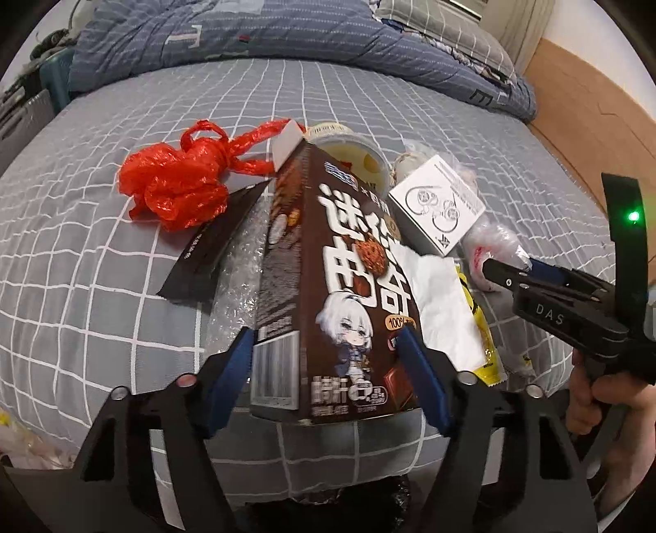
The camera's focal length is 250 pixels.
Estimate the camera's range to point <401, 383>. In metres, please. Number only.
0.102
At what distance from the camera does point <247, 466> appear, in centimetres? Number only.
11.6
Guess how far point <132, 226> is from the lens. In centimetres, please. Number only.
17.6
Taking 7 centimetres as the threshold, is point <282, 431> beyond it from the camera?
yes
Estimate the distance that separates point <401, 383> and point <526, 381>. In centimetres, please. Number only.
18.4
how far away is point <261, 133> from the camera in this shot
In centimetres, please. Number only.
22.2
